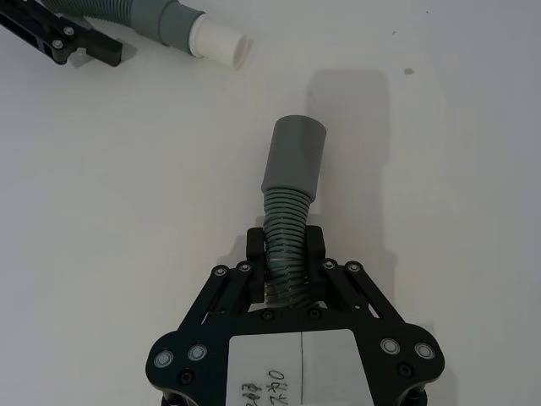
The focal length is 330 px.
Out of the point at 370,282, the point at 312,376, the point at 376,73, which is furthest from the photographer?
the point at 376,73

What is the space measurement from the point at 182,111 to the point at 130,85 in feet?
0.138

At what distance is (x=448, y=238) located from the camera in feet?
0.585

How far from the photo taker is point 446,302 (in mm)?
172

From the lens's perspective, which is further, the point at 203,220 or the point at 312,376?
the point at 203,220

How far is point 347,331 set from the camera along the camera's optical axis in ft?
0.357

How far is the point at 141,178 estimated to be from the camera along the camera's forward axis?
194 mm

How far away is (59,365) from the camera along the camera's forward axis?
0.176 metres

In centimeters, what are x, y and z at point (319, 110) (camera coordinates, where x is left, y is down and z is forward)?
(-3.1, -5.7, 20.3)

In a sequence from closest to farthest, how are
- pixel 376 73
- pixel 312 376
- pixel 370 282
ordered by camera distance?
pixel 312 376, pixel 370 282, pixel 376 73

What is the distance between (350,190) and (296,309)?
0.093m

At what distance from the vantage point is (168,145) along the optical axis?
0.198m

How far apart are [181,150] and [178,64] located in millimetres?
62

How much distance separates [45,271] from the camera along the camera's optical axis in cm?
18.9

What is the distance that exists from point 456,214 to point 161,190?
16.5cm

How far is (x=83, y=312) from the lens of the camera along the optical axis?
0.181 m

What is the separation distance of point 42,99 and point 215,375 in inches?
8.53

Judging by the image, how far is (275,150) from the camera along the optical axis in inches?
7.15

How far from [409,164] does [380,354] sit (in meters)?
0.120

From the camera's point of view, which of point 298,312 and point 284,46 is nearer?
point 298,312

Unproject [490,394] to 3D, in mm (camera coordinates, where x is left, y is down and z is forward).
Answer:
(-107, 92, 159)

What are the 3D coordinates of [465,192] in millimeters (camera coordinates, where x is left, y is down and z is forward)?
(-108, -6, 182)
